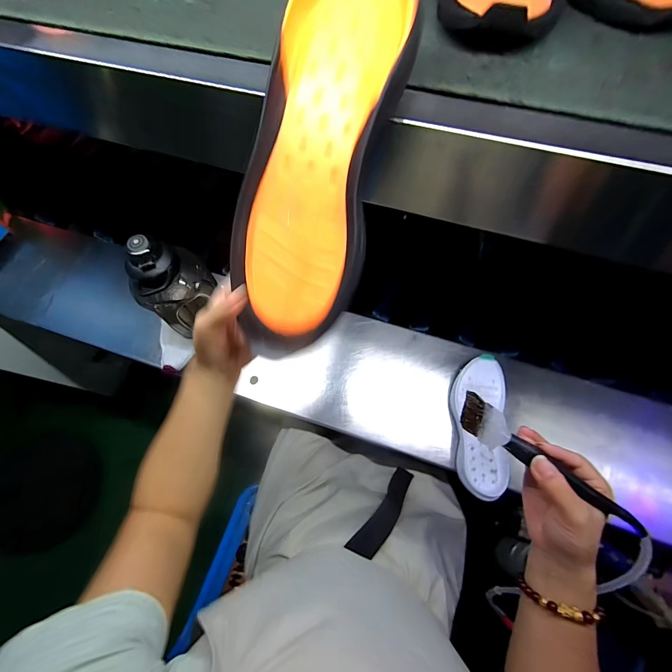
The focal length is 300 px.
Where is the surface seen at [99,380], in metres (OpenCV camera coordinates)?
(-0.888, 0.166, 1.143)

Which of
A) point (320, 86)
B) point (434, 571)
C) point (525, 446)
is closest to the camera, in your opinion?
point (320, 86)

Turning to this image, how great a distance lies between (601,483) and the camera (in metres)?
0.268

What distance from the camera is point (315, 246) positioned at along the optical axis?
25.6 cm

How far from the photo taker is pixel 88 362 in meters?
1.084

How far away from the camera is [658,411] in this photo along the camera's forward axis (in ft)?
1.755

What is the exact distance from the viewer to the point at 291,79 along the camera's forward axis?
0.779 ft

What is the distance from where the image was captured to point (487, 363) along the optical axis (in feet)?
1.847

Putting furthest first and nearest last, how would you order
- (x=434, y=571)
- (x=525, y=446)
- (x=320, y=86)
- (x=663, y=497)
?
1. (x=663, y=497)
2. (x=434, y=571)
3. (x=525, y=446)
4. (x=320, y=86)

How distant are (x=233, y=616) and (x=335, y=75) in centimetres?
40.3

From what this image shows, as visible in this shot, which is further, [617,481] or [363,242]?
[617,481]

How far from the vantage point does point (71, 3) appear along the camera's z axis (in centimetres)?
35.0

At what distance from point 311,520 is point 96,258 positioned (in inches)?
30.06

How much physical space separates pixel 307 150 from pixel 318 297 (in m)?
0.118

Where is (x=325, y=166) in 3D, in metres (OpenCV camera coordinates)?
(-0.008, -0.136, 0.245)

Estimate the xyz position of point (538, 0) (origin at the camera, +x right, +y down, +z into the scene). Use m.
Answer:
(0.189, -0.313, 0.284)

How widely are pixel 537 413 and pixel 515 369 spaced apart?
0.297 feet

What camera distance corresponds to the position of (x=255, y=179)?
0.257m

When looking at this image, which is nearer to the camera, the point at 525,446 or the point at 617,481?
the point at 525,446

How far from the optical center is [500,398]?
55.1cm

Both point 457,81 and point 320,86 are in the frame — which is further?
point 457,81

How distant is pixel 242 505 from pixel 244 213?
0.564 m

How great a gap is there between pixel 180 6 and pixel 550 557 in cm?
68.3
